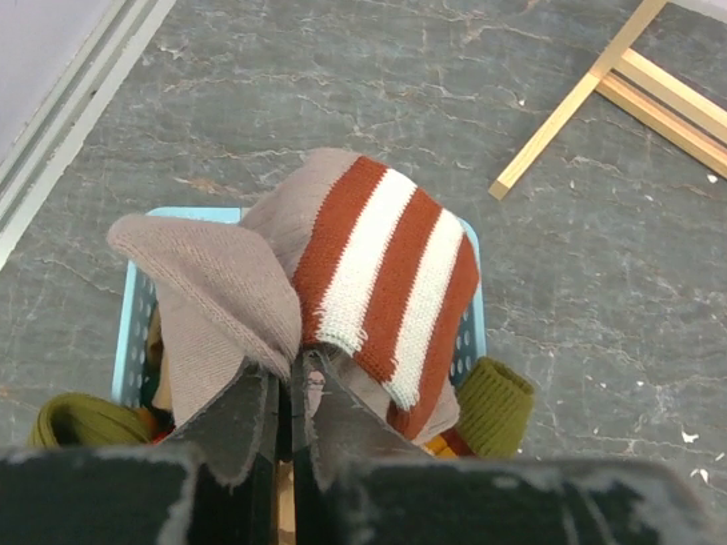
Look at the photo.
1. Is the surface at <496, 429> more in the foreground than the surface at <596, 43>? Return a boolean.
True
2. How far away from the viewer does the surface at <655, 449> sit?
Approximately 418 mm
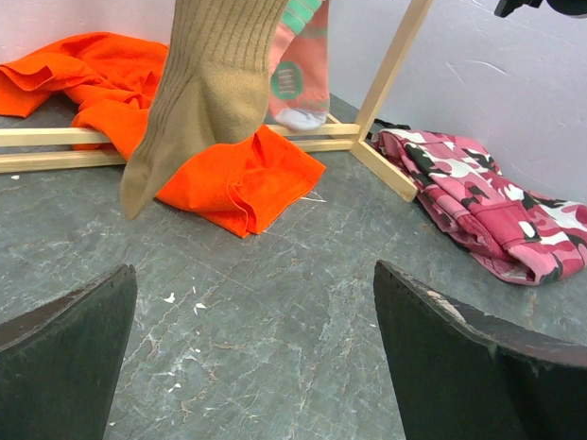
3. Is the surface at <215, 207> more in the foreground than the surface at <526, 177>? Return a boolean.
True
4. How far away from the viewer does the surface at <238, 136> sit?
Approximately 264 mm
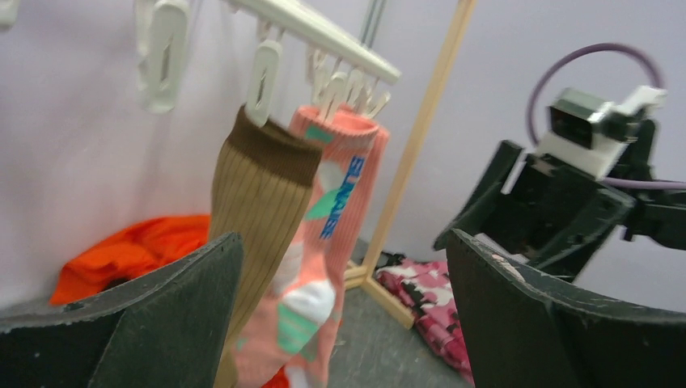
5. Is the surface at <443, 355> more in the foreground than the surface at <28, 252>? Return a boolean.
False
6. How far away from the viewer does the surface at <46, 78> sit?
Approximately 409 mm
